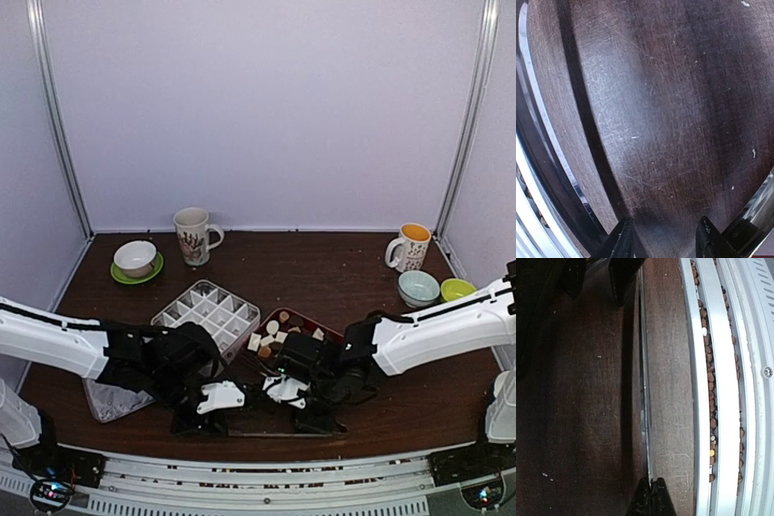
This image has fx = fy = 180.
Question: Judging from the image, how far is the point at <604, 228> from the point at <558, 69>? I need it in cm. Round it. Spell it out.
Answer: Ten centimetres.

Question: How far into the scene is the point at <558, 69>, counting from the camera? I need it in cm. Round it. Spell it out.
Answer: Nine centimetres.

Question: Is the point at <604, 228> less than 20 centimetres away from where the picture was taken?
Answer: Yes.

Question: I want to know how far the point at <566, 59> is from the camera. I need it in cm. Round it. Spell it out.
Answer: Nine centimetres.

